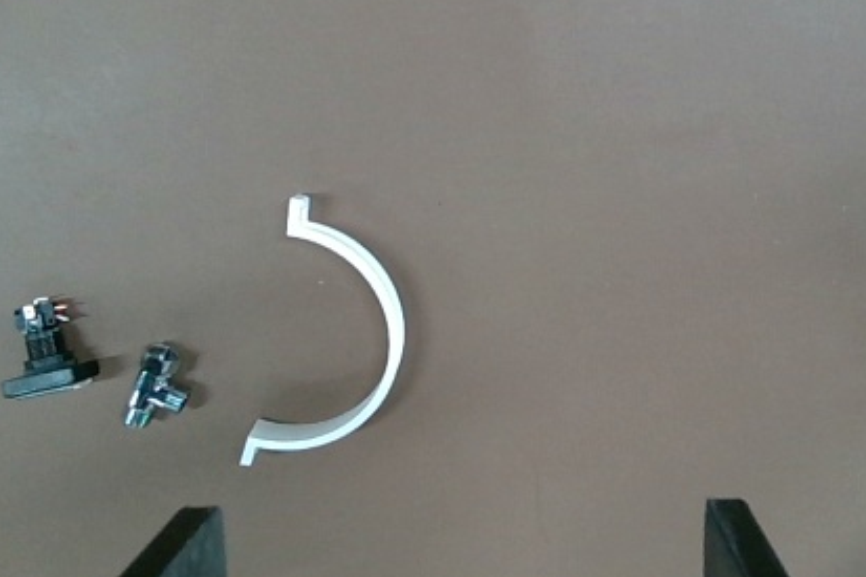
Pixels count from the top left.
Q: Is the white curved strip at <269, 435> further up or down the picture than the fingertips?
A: Up.
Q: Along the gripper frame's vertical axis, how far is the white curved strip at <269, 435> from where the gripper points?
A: Down 12.7 cm.
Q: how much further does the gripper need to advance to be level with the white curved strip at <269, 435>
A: 39.3 cm.
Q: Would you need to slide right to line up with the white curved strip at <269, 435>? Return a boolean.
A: False
